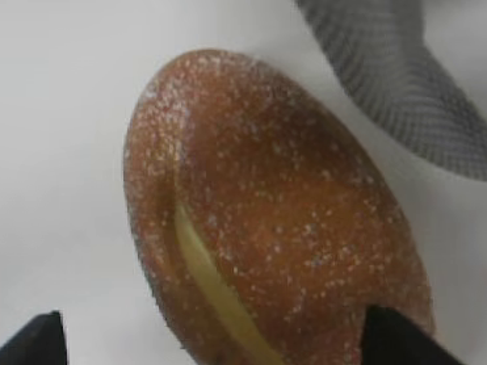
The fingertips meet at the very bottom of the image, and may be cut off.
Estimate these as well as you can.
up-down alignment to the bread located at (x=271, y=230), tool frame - Up 10 millimetres.
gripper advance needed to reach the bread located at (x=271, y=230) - 33 millimetres.
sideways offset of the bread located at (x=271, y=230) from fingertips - Right 14 millimetres.
